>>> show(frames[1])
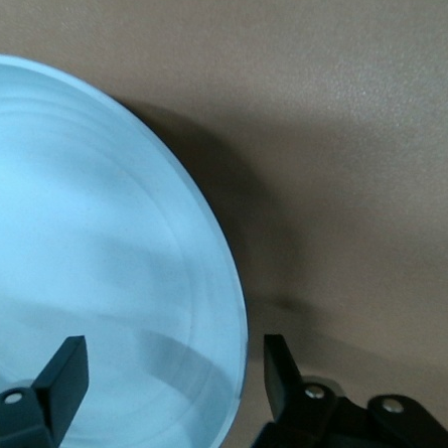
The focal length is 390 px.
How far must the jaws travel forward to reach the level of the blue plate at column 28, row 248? 2.4 cm
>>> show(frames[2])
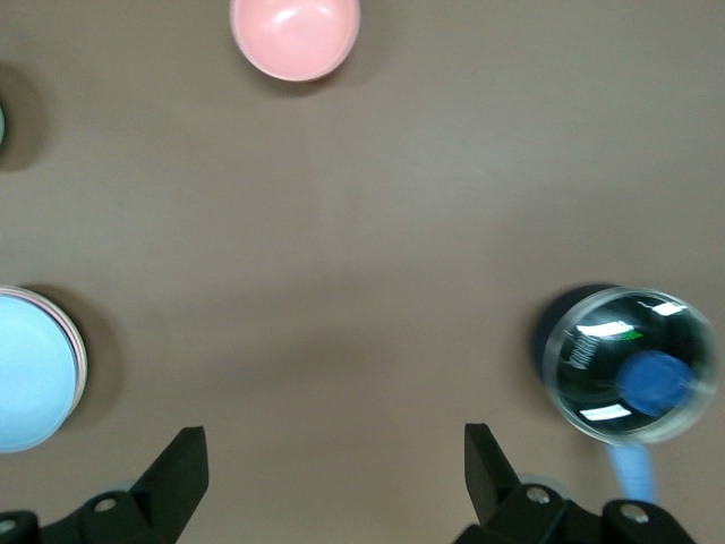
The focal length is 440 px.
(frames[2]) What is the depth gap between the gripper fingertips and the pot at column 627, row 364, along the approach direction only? 28.7 cm
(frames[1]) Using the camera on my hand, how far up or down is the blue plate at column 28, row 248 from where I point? 3.8 cm up
